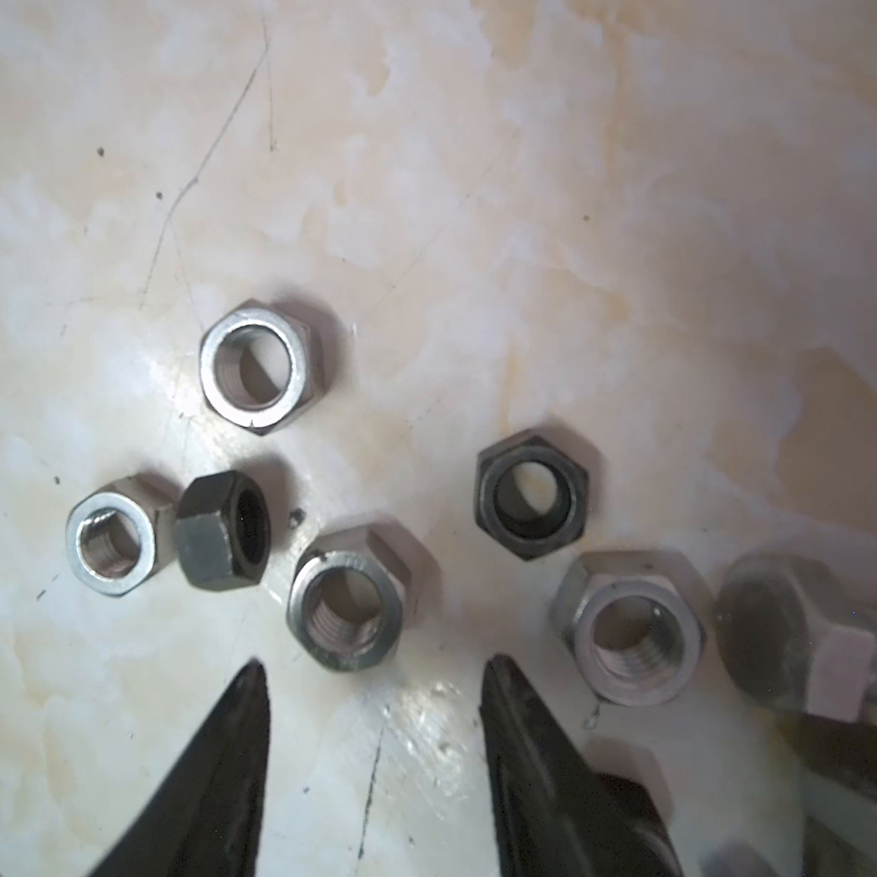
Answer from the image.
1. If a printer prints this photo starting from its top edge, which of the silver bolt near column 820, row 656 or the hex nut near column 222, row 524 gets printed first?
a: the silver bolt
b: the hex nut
b
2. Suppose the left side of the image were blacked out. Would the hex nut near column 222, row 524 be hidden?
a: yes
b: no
a
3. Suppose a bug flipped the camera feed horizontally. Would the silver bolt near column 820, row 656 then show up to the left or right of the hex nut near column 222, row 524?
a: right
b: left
b
